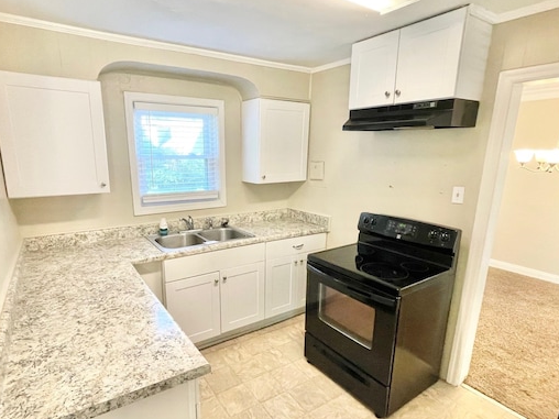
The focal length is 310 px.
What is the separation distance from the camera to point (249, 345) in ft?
8.52

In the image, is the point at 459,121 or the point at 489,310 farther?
the point at 489,310

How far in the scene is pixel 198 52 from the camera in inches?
96.7

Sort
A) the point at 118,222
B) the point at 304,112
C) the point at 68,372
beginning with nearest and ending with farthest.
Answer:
the point at 68,372 < the point at 118,222 < the point at 304,112

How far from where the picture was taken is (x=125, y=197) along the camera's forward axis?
98.7 inches

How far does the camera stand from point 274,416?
6.18 feet

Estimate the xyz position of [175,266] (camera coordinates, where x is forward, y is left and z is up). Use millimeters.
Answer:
(2213, 783, -430)

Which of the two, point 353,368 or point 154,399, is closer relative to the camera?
point 154,399

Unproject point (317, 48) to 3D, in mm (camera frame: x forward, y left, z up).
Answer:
(2549, -285, 1272)

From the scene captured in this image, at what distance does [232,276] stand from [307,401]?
1062mm

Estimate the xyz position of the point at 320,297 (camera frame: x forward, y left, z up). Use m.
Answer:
(2.26, -0.29, -0.65)

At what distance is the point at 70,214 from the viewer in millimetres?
2237

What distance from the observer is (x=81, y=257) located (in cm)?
201

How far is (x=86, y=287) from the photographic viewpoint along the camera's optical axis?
1555 millimetres

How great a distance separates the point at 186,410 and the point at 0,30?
233 cm

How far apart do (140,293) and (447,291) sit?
1968mm

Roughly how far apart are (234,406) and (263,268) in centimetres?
110

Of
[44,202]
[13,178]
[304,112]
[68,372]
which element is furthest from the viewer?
[304,112]

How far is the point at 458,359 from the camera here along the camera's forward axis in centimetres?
224

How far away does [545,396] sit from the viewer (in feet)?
7.17

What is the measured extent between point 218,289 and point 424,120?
6.27 ft

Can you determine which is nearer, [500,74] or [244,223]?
[500,74]

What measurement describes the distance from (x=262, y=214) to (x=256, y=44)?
1.63 m
